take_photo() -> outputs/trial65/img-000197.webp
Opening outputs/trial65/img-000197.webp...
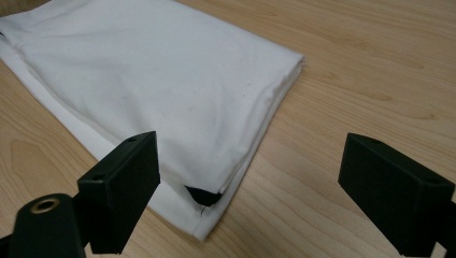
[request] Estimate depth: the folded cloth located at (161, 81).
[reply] 21.7 cm
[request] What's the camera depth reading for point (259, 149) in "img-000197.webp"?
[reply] 17.9 cm
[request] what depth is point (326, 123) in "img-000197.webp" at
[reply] 18.8 cm
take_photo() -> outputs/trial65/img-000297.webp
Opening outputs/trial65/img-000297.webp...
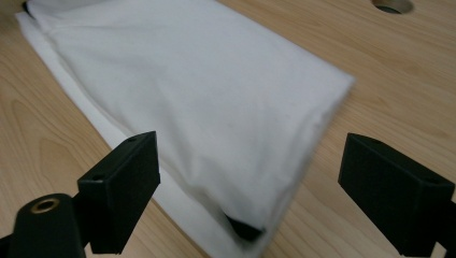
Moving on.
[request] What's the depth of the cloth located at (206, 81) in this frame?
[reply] 21.3 cm
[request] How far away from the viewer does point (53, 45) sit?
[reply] 24.4 cm
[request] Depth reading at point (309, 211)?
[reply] 15.4 cm
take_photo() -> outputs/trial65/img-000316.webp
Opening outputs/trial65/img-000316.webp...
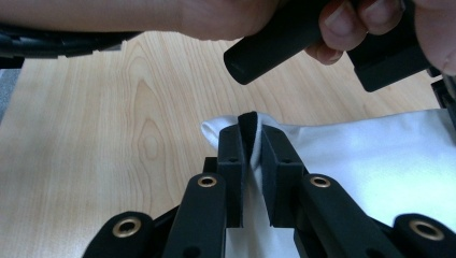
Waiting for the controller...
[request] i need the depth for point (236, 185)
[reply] 7.6 cm
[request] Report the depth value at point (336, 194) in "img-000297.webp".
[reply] 16.0 cm
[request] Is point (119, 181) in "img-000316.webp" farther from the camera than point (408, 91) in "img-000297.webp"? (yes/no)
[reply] no
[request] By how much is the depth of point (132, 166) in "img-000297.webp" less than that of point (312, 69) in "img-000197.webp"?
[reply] 14.9 cm
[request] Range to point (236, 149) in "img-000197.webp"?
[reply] 17.8 cm
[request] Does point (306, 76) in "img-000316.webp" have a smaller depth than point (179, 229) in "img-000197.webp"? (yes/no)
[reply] no
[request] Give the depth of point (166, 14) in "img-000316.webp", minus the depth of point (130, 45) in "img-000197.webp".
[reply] -15.0 cm
